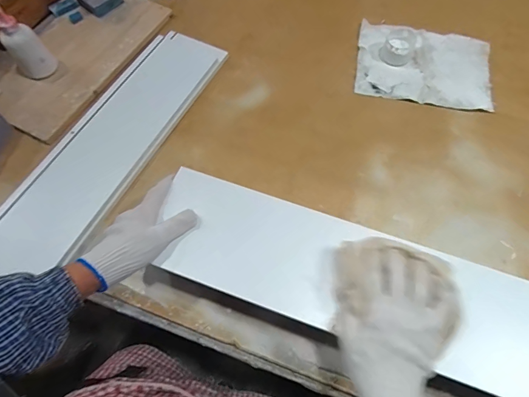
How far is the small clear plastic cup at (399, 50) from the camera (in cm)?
74.9
